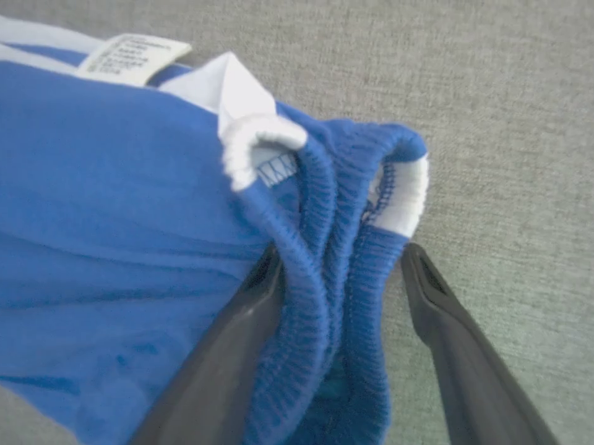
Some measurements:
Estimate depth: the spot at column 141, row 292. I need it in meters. 0.107 meters
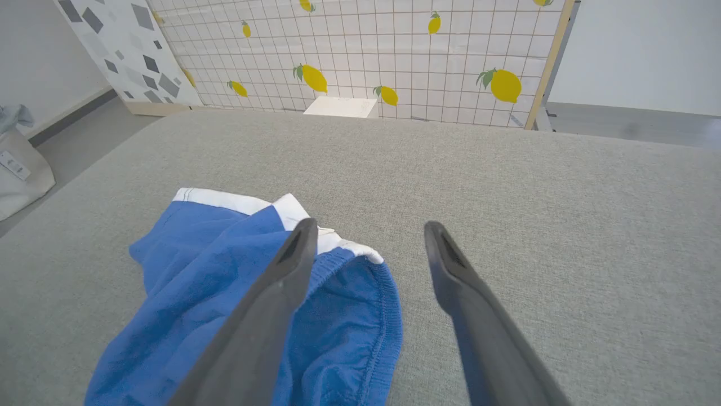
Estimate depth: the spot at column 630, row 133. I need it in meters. 0.835 meters
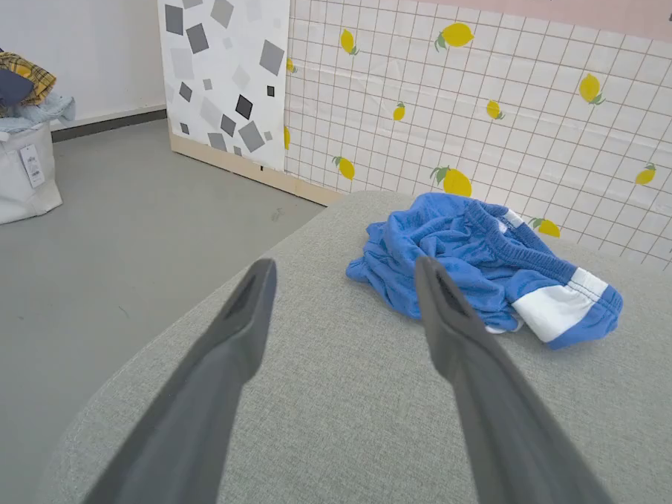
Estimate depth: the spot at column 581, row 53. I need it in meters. 0.743 meters
